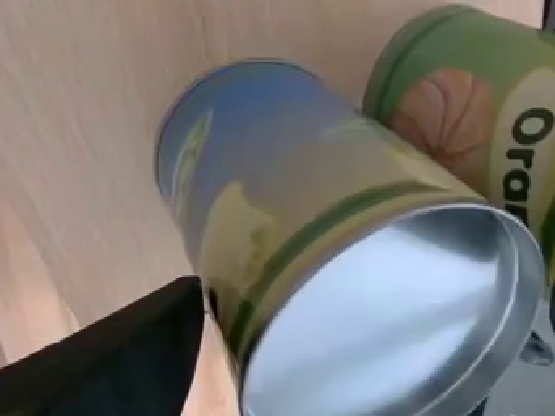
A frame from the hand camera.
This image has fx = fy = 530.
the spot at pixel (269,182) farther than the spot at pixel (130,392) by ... 3 cm
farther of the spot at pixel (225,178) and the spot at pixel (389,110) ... The spot at pixel (389,110)
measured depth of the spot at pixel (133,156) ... 17 cm
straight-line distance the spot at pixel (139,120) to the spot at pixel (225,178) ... 6 cm
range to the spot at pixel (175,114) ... 16 cm
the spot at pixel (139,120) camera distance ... 17 cm
